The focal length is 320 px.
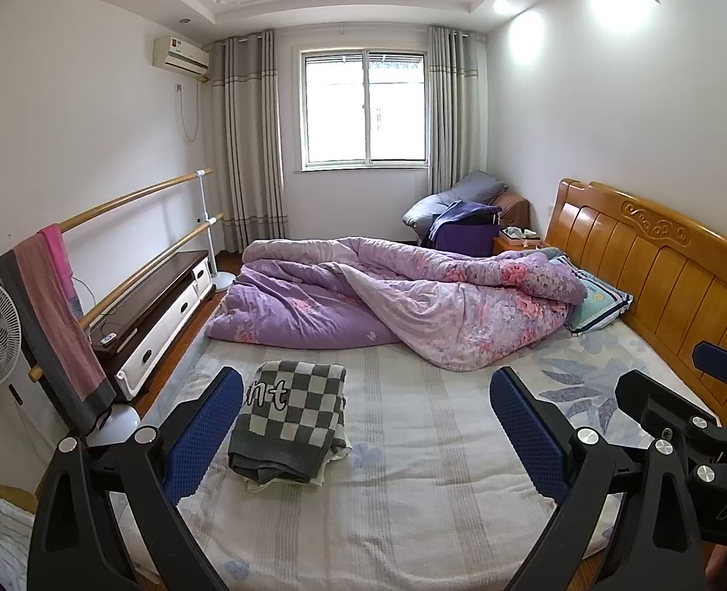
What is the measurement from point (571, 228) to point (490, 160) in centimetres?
184.3

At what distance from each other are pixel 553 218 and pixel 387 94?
2348 mm

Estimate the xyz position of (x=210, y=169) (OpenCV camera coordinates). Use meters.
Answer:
(-1.517, -1.216, 2.640)

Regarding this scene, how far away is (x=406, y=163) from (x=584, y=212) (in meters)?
2.229

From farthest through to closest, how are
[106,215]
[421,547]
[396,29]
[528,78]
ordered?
[396,29] → [528,78] → [106,215] → [421,547]

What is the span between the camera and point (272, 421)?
2.478ft

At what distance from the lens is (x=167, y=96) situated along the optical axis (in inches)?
81.32

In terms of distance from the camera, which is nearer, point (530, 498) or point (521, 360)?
point (530, 498)

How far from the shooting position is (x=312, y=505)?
637mm

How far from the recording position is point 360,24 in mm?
2580

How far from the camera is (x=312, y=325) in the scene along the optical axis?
4.050ft

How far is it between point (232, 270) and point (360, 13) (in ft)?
10.366

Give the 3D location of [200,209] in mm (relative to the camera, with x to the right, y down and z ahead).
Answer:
(-1703, -878, 2869)

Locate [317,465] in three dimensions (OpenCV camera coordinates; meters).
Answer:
(-0.112, 0.415, 0.680)

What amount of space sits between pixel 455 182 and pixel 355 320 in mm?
2651

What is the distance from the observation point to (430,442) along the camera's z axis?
810mm

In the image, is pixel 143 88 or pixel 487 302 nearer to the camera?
pixel 487 302

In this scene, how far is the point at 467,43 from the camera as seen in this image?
8.404ft

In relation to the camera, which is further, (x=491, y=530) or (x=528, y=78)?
(x=528, y=78)

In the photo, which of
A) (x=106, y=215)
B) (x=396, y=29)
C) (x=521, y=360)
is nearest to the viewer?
(x=521, y=360)

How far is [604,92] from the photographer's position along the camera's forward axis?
3.838 ft

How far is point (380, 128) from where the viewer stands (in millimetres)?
3212

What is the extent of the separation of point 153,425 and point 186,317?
1515 millimetres
